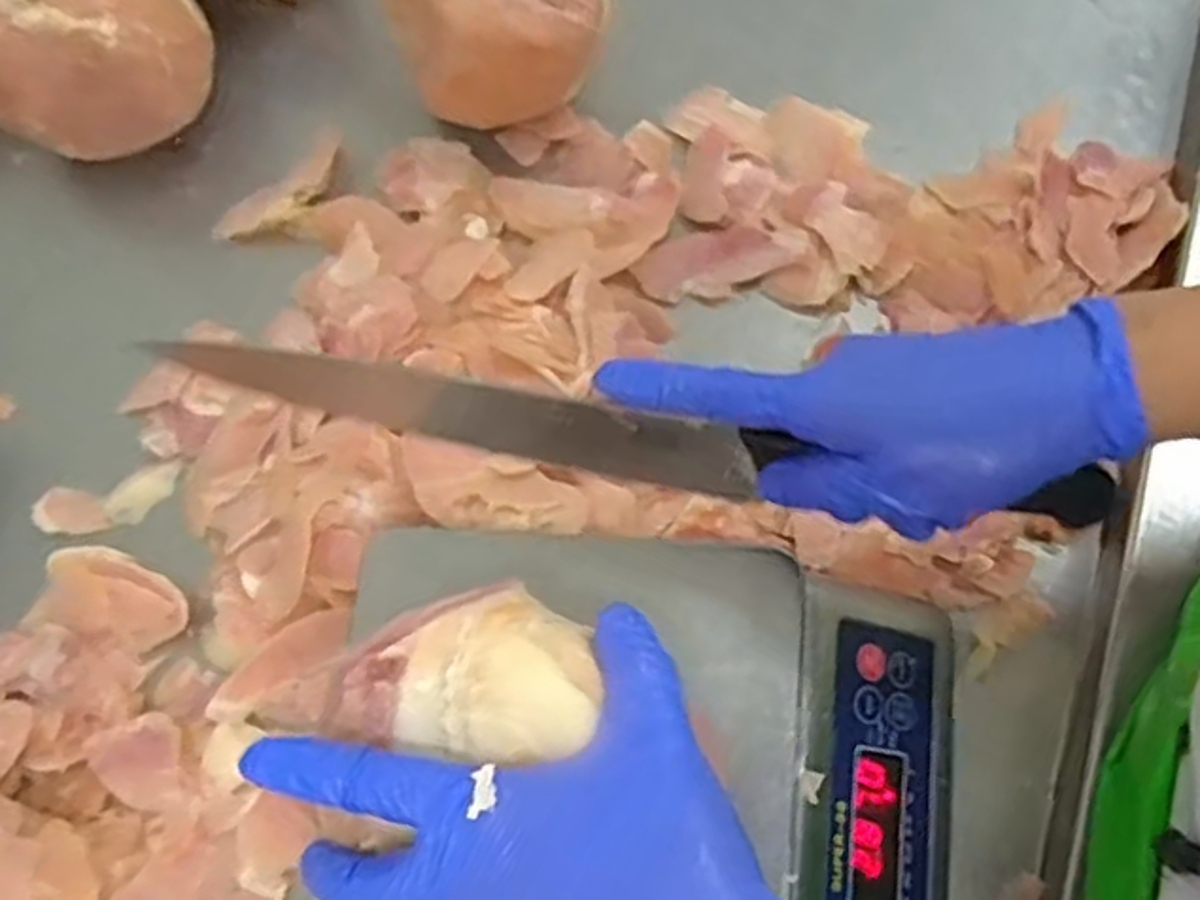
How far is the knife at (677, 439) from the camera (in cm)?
41.6
